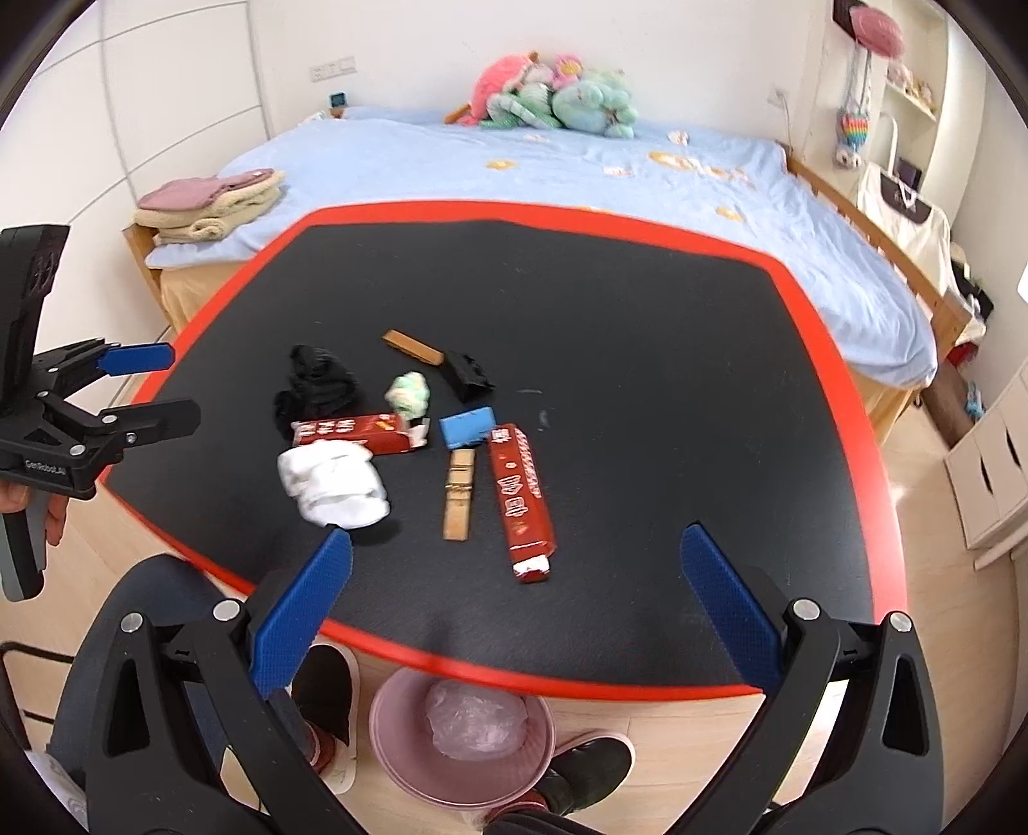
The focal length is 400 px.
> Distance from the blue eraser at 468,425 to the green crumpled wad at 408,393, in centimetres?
4.6 centimetres
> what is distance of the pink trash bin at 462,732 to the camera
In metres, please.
0.456 metres
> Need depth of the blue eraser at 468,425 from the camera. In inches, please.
9.6 inches
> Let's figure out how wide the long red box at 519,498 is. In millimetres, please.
25 millimetres
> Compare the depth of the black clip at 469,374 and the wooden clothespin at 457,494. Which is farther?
the black clip
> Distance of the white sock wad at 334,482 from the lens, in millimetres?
194 millimetres
